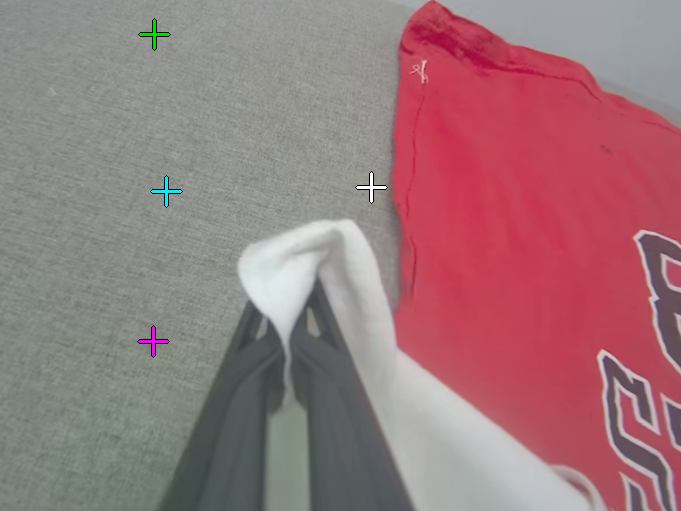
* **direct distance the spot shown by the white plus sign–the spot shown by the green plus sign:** 6.1 in.
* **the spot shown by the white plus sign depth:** 8.1 in.
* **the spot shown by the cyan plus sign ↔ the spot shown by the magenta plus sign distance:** 2.6 in.
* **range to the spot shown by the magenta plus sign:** 5.5 in.
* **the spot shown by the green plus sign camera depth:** 9.2 in.
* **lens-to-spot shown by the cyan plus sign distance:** 6.8 in.
